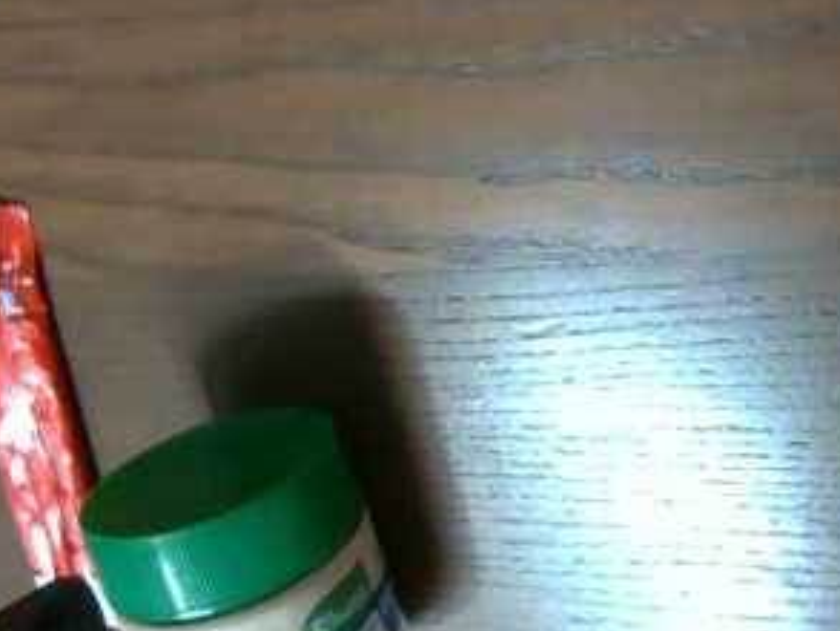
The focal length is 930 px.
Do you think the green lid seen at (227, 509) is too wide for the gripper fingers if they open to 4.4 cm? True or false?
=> true
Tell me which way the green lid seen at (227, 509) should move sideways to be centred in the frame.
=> right
